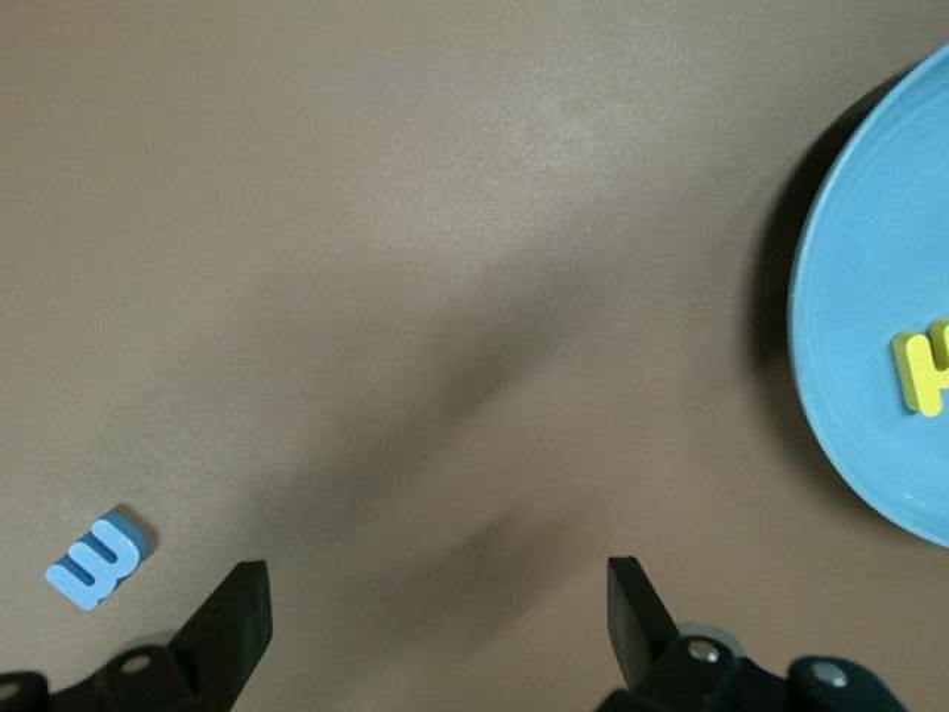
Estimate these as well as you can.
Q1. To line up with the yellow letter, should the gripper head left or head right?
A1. right

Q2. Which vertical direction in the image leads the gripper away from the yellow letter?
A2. down

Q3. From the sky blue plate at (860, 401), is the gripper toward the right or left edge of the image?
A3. left

